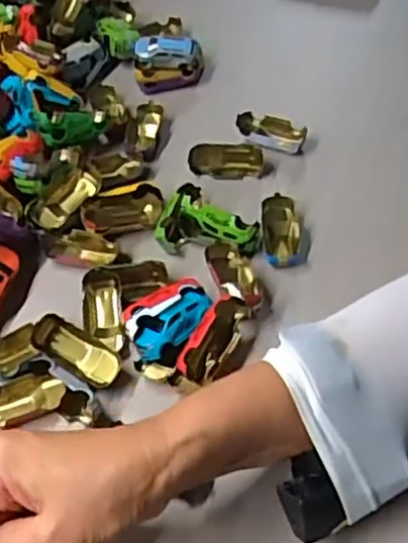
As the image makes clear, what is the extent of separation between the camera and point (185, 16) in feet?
2.49

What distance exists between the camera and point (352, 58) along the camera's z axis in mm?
723

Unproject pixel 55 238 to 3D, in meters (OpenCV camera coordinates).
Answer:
(-0.120, -0.026, 0.554)

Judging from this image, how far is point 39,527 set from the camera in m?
0.32

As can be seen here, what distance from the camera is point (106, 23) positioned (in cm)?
72.0

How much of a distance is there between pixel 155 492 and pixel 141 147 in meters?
0.37

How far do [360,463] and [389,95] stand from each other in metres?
0.47

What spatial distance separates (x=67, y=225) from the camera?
1.848 ft

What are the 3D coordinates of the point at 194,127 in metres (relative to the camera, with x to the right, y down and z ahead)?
(-0.009, -0.133, 0.642)

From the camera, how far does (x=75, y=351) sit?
48.9cm

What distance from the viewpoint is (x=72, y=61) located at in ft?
2.26

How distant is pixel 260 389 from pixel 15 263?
0.26 m

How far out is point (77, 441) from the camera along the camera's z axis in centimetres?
34.1

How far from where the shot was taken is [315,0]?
75.0 cm

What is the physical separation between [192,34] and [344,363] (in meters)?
0.50

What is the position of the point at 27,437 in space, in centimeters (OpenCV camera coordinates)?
(-8.7, 8.2, 33.6)
